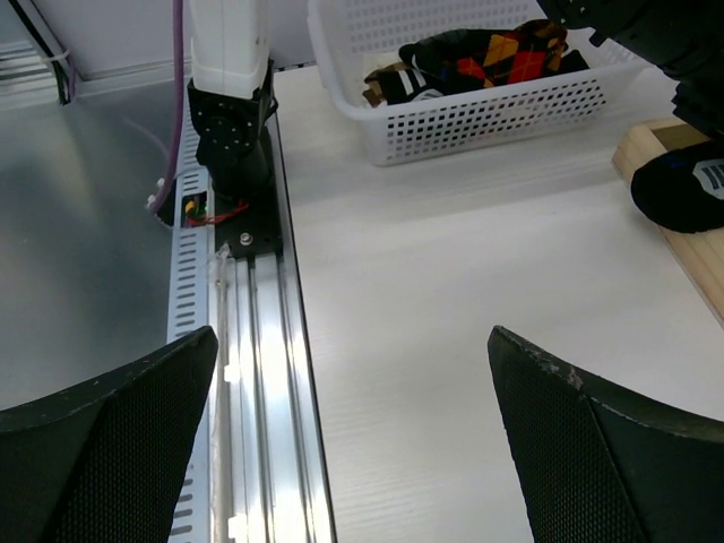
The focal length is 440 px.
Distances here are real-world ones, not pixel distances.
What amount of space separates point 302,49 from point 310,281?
450mm

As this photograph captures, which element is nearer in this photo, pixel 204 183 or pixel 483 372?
pixel 483 372

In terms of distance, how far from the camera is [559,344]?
1.253ft

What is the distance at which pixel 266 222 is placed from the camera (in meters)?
0.471

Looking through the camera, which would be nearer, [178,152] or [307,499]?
[307,499]

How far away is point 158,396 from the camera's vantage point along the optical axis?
106 mm

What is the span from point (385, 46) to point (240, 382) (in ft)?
1.584

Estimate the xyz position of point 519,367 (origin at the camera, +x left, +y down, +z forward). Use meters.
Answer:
(-0.043, 0.025, 0.122)

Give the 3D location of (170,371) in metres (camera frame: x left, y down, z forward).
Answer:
(0.049, 0.025, 0.112)

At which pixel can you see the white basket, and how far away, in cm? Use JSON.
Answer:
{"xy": [498, 119], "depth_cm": 46.7}

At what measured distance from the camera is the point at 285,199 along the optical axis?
50.4 cm

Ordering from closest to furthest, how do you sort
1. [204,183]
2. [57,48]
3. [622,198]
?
[622,198] → [204,183] → [57,48]

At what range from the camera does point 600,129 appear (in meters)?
0.524

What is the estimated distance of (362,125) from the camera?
43.9 centimetres

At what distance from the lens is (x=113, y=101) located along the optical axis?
0.635 metres

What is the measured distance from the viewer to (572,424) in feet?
0.303

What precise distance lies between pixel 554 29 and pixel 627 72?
112 millimetres

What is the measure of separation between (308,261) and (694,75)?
356mm
